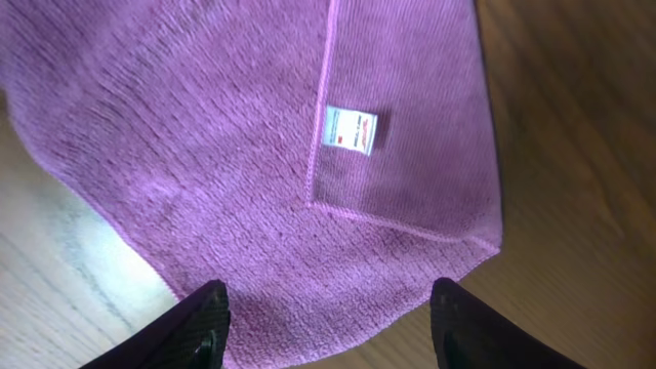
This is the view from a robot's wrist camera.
Operator: Could you tell me whether the small white tag at pixel (x=350, y=127) would fit into a gap 66 mm wide?
Robot: Yes.
Operator: please estimate depth for the mauve cloth at pixel (x=165, y=90)
[mm] Use a full sentence.
Robot: The z-distance from the camera to the mauve cloth at pixel (x=165, y=90) is 185 mm.
Operator: Give the depth of the small white tag at pixel (x=350, y=127) relative to the camera. [mm] Use a full sentence.
Robot: The range from the camera to the small white tag at pixel (x=350, y=127) is 189 mm.
